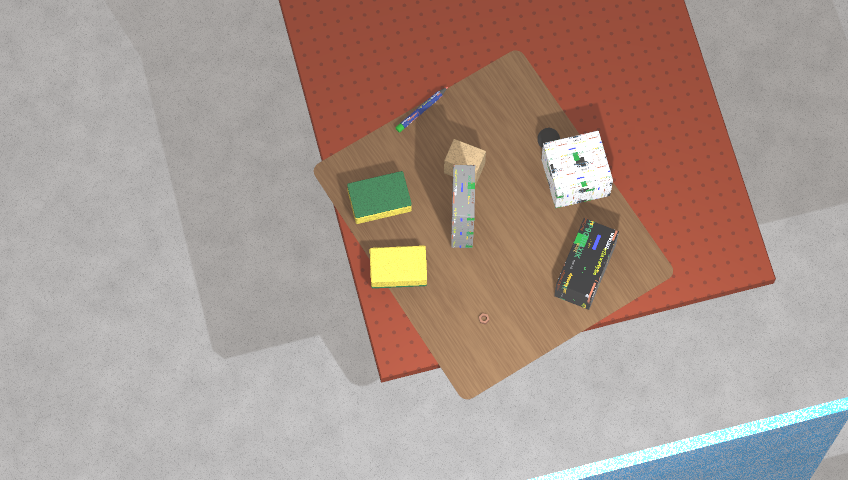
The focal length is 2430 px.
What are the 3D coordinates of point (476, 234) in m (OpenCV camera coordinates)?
(0.092, -0.010, 4.232)

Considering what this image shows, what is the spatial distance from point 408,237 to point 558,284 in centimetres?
28.7

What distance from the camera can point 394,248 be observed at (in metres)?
4.184

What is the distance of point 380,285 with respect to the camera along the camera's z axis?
418.4 centimetres

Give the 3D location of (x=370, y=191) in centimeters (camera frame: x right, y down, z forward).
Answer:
(-9.3, -8.4, 422.1)

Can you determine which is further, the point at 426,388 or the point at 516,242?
the point at 426,388

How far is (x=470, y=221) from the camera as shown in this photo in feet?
13.437

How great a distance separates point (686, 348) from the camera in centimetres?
493.6

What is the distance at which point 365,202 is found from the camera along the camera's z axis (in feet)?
13.825

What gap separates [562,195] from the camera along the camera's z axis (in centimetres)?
419.3

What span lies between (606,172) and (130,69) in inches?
53.40

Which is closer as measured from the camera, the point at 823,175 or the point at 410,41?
the point at 410,41

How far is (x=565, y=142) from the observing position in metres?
4.209

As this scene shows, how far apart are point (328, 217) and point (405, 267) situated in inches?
34.55

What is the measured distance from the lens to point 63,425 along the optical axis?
16.011 feet

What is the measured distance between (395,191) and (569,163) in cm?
30.6

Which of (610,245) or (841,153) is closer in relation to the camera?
(610,245)
